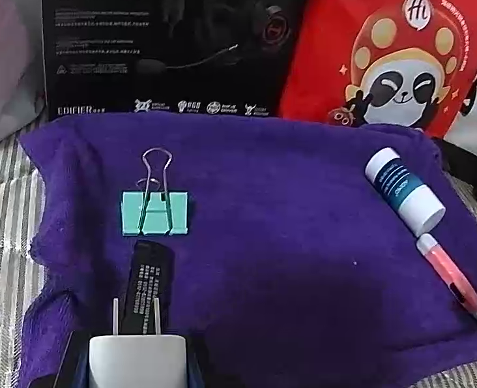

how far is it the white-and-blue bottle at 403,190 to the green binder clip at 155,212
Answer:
0.205 meters
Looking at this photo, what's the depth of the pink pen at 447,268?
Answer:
0.291 meters
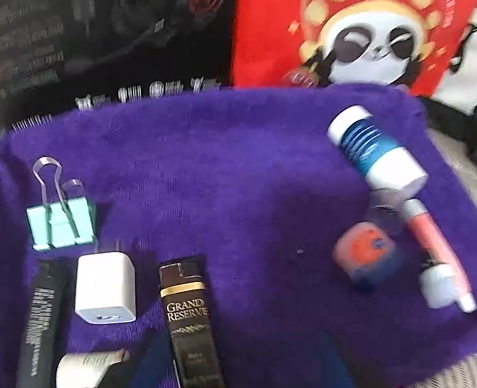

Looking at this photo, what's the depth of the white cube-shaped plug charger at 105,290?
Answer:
0.131 meters
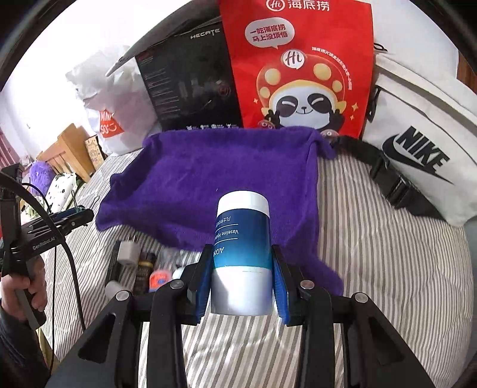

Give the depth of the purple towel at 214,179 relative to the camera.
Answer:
0.284 meters
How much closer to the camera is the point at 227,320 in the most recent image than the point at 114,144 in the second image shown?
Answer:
0.049 meters
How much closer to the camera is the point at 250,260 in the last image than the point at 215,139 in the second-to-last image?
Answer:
0.137 meters
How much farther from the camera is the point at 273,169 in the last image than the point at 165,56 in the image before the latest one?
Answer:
0.045 meters
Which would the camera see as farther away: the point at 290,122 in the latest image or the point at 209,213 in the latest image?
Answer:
the point at 290,122 in the latest image
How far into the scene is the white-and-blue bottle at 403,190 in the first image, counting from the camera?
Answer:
0.318 meters
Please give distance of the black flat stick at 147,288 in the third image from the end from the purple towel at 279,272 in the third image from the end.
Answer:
0.090 meters
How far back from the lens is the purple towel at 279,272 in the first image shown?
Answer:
0.255 meters
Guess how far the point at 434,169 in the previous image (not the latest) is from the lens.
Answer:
0.211 meters
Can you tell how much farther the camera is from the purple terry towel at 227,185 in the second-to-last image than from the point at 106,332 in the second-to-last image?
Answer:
0.066 meters
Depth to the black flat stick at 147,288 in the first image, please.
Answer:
0.207 meters
